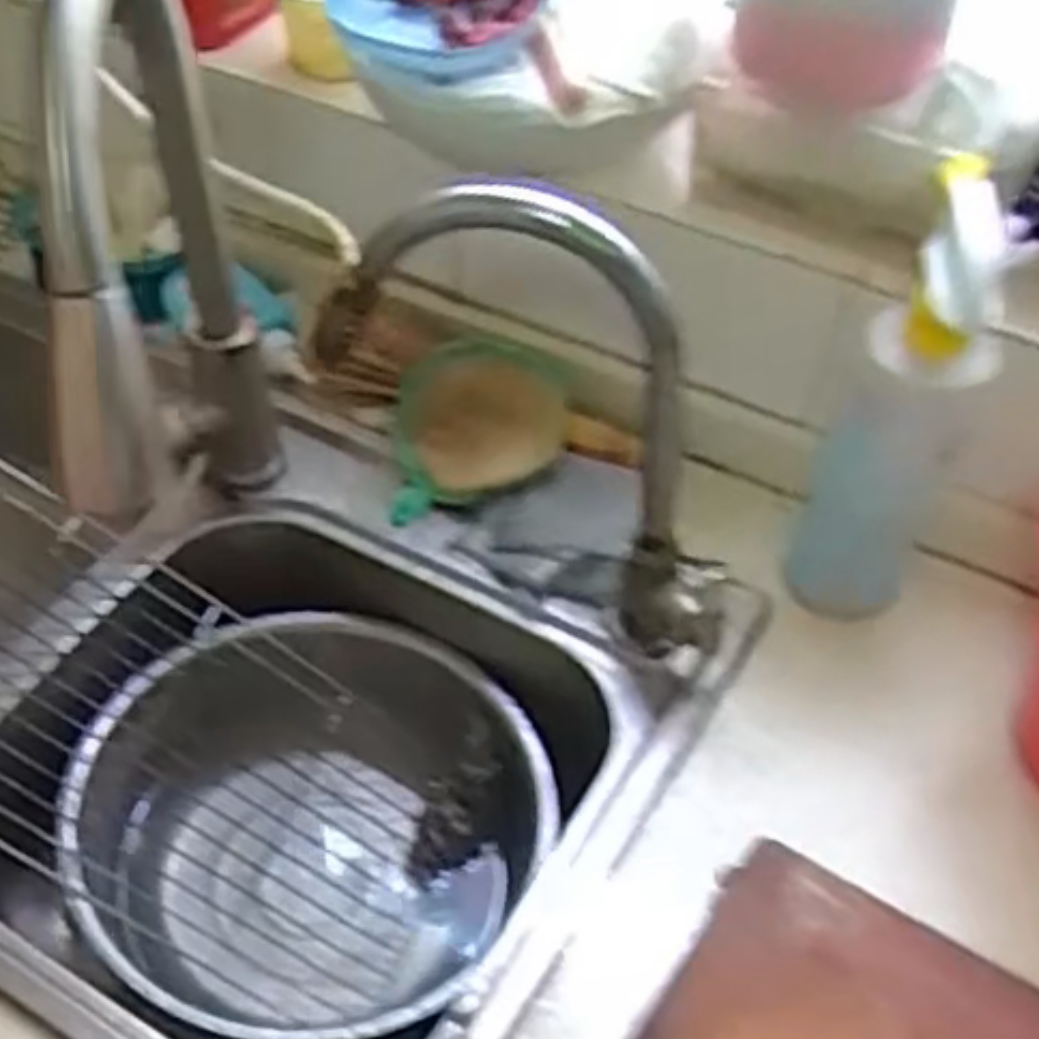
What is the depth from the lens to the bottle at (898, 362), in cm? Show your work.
Edges: (994, 184), (808, 610)
Physical size across the view ≈ 24.8 cm
Size in the image = √((994 - 808)² + (610 - 184)²) = 465 px
Focal length ≈ 1300 px
Distance from the camera = focal length × physical size / size in the image = 1300 × 24.8 / 465 = 69.3 cm
